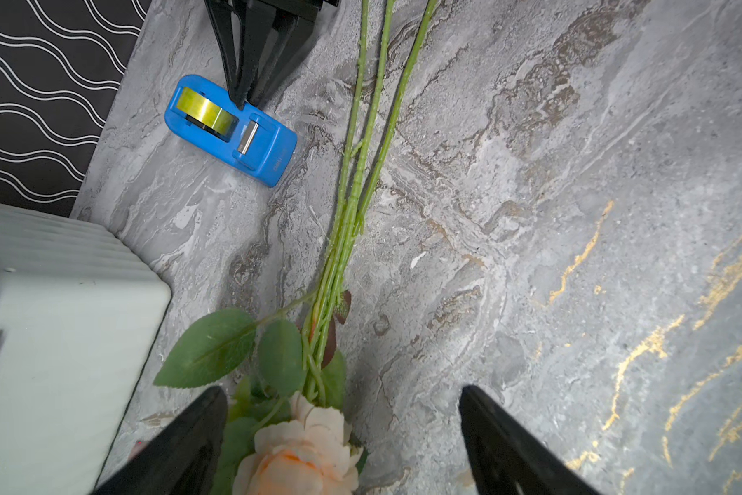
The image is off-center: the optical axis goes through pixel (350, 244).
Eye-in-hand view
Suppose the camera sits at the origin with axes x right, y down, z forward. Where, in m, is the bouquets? (0.004, -0.022, 0.197)
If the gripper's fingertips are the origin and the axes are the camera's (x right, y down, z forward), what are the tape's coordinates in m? (-0.111, -0.140, 0.118)
